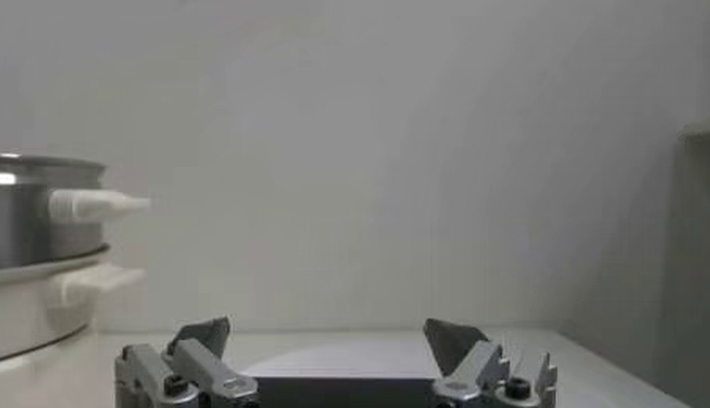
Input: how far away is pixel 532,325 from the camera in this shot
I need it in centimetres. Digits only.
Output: 76.3
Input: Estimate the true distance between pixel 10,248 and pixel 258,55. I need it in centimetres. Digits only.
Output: 45.7
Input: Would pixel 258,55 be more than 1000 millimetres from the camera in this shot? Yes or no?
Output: no
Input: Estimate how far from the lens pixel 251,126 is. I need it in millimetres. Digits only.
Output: 698
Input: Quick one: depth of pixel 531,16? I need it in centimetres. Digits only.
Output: 73.8
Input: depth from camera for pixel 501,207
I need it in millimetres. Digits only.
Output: 748
